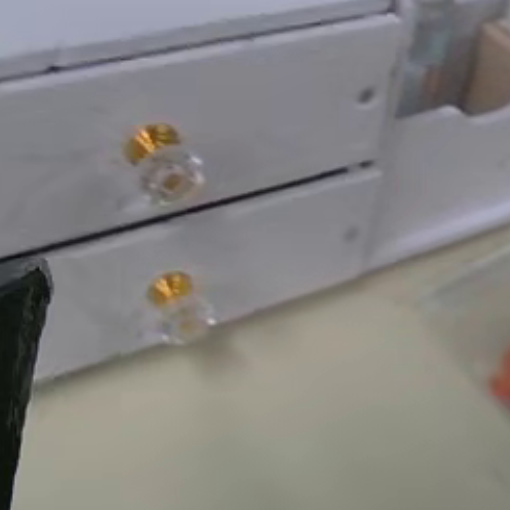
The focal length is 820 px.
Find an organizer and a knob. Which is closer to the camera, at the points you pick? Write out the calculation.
Organizer: at (80, 53), depth ≈ 19.2 cm
Knob: at (159, 153), depth ≈ 21.3 cm
Depths: 19.2 < 21.3
Closer: organizer
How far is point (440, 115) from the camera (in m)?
0.28
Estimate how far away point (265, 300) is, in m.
0.28
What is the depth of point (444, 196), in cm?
30.5
